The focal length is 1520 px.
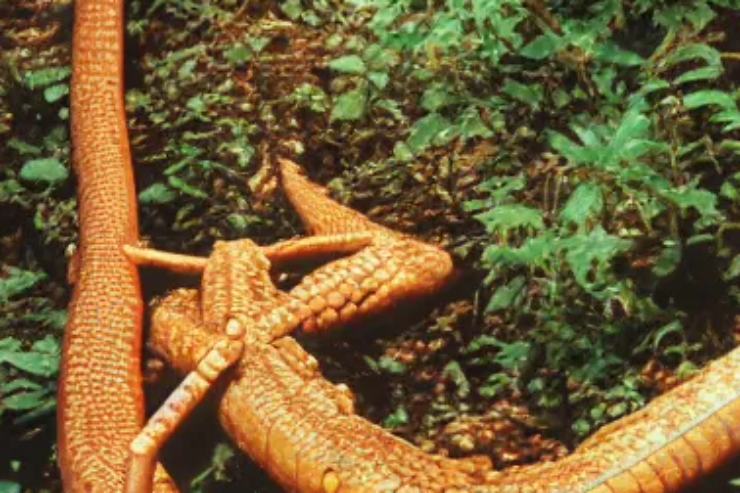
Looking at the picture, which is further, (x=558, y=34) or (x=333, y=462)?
(x=558, y=34)

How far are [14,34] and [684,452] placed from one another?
2.84 meters

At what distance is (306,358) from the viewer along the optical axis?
414cm

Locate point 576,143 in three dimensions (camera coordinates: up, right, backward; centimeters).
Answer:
(30, 61, -444)

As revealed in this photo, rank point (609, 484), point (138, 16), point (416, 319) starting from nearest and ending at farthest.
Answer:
point (609, 484) < point (416, 319) < point (138, 16)

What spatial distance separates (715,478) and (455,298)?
3.30 ft

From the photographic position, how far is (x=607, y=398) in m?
3.96

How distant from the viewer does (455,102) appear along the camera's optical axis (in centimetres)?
465

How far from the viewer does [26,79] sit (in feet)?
16.8

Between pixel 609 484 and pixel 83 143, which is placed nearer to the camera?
pixel 609 484

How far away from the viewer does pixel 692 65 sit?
4537 millimetres

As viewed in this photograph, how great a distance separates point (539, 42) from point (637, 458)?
1517 millimetres

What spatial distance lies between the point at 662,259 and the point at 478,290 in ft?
1.76

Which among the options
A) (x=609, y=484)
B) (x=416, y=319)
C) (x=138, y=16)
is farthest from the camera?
(x=138, y=16)

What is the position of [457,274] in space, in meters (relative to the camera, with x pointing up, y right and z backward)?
(-0.08, 0.25, -4.37)

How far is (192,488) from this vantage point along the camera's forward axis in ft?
12.9

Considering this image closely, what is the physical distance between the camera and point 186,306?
4394mm

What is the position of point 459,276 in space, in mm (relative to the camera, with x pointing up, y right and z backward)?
(-87, 257, -4369)

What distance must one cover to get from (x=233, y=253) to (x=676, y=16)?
1511 millimetres

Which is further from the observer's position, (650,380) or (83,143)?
(83,143)

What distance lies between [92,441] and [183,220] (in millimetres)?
939

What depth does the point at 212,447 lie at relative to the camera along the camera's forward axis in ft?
13.2

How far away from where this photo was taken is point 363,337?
4.31m
